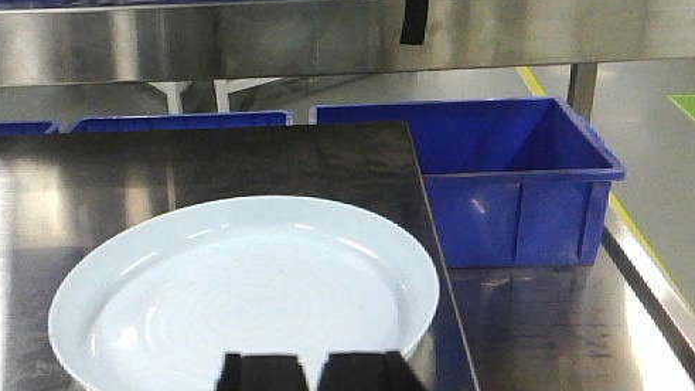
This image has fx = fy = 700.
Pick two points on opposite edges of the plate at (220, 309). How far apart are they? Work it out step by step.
Actual span: about 18.6 cm
Edges: (60, 361), (421, 245)
Span in pixels = sqrt((421 - 60)^2 + (361 - 245)^2) = 379 px
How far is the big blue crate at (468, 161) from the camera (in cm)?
110.9
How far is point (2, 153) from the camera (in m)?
0.567
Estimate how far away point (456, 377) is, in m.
0.316
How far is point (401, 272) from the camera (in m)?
0.374
